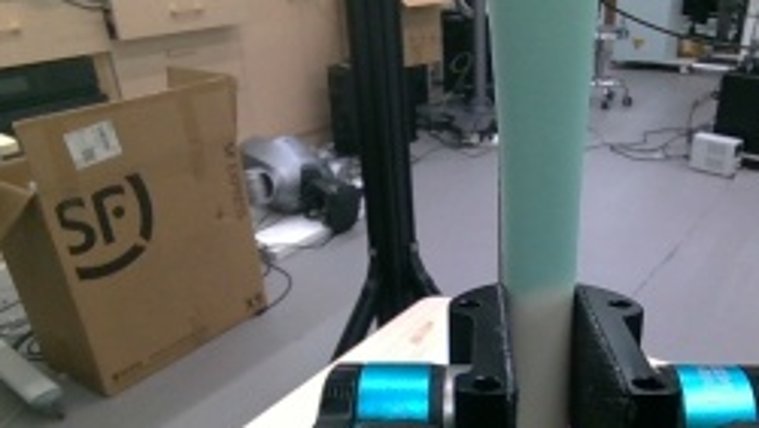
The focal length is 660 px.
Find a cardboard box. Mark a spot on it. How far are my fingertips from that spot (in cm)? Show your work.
Where the fingertips would meet: at (533, 356), depth ≈ 11.4 cm
Cardboard box: at (138, 235), depth ≈ 155.2 cm
Ahead = object depth - fingertip depth = 155.2 - 11.4 = 143.8 cm
Right of the fingertips ≈ -81.1 cm
Down from the fingertips ≈ -19.1 cm
Straight-line distance = sqrt(ahead^2 + right^2 + down^2) = sqrt(143.8^2 + (-81.1)^2 + (-19.1)^2) = 166.2 cm
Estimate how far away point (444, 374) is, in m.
0.083
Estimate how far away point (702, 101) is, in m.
4.328
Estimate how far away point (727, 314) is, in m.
1.980
